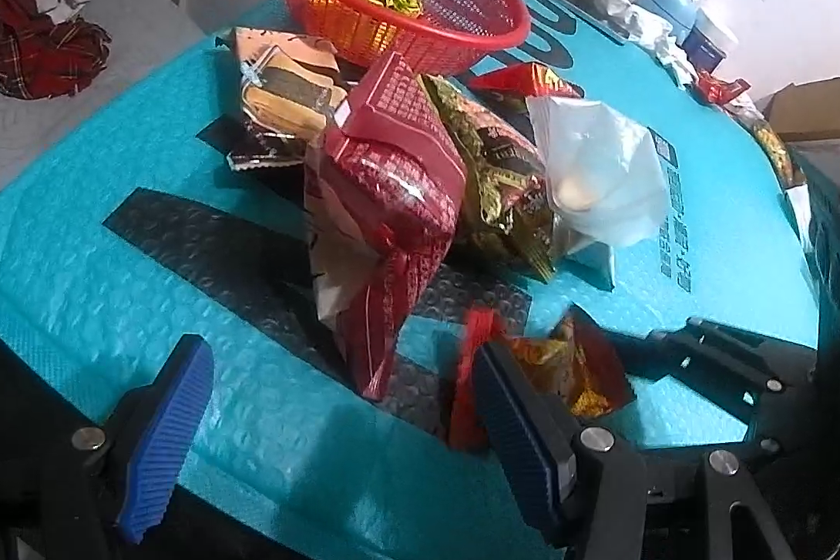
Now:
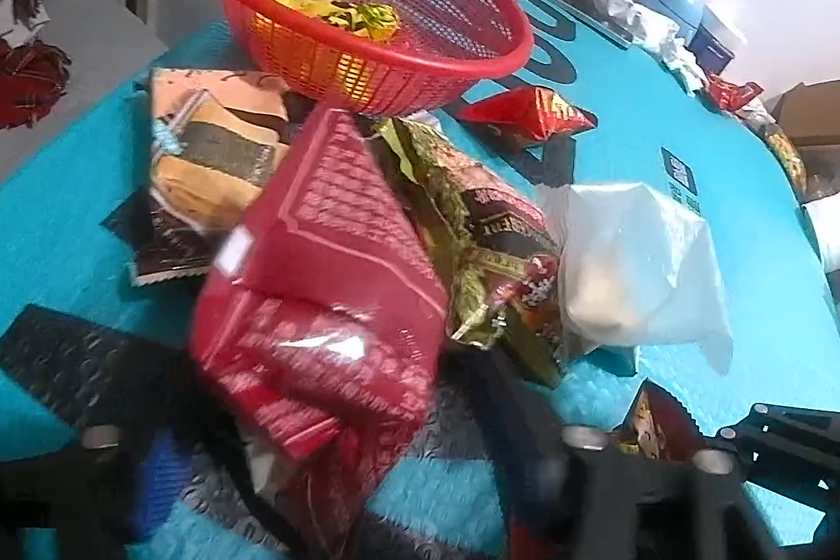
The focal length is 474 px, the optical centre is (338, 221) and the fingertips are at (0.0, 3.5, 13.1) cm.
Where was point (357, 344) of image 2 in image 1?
[415, 174]
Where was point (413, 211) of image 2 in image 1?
[445, 126]
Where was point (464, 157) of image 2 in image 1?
[476, 105]
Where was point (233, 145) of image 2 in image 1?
[300, 85]
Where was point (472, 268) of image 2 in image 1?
[489, 179]
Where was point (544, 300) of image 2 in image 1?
[538, 210]
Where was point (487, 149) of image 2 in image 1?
[492, 109]
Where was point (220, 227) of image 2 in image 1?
[296, 136]
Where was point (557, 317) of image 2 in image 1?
[547, 224]
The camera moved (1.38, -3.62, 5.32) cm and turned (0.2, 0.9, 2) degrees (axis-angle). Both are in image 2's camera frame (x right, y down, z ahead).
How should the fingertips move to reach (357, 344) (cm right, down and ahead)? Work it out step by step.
Match in image 1: (415, 174)
Lens distortion: small
Without the rotation = (415, 174) rotated by (-0.2, -0.9, -2) degrees = (406, 173)
Shift in y = 173 - 344 = -171 px
Pixels from centre = 173 - 221 = -48 px
Depth = (focal length · move down - pixels from centre · move ahead) / shift = (474 · (-3.62) - (-48) · 5.32) / (-171) = (-1715.88 - (-255.36)) / (-171) = -1460.52 / (-171) = 8.5 cm
Right of the camera = (x - centre x) · depth / focal length = (357 - 338) · 8.5 / 474 = 0.3 cm
Down from the camera = (y - centre y) · depth / focal length = (344 - 221) · 8.5 / 474 = 2.2 cm
Offset = (right, down, depth) - fingertips = (0.3, 2.2, 8.5) - (0.0, 3.5, 13.1) = (0.3, -1.3, -4.6) cm
Between the fingers? no
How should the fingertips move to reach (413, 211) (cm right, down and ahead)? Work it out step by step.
Match in image 1: (445, 126)
Lens distortion: small
Without the rotation = (445, 126) rotated by (-0.2, -0.9, -2) degrees = (434, 125)
Shift in y = 125 - 211 = -86 px
Pixels from centre = 125 - 221 = -96 px
Depth = (focal length · move down - pixels from centre · move ahead) / shift = (474 · (-3.62) - (-96) · 5.32) / (-86) = (-1715.88 - (-510.72)) / (-86) = -1205.16 / (-86) = 14.0 cm
Right of the camera = (x - centre x) · depth / focal length = (413 - 338) · 14.0 / 474 = 2.2 cm
Down from the camera = (y - centre y) · depth / focal length = (211 - 221) · 14.0 / 474 = -0.3 cm
Offset = (right, down, depth) - fingertips = (2.2, -0.3, 14.0) - (0.0, 3.5, 13.1) = (2.2, -3.8, 0.9) cm
Between the fingers? no
